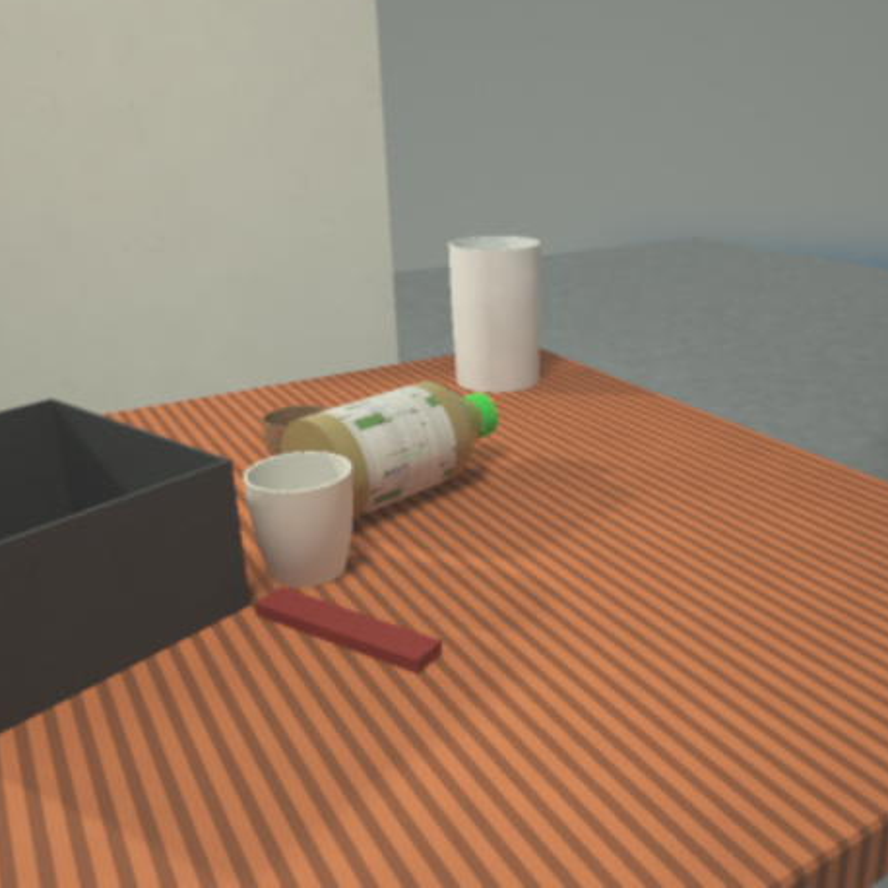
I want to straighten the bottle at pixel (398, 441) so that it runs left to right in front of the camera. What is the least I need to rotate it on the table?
about 43 degrees
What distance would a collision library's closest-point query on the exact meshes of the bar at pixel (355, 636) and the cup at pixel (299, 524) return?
about 10 mm
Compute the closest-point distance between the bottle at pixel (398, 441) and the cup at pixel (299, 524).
about 11 mm
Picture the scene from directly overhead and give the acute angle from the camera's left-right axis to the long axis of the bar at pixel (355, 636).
about 36 degrees
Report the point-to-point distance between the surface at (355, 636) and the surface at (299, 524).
about 70 mm
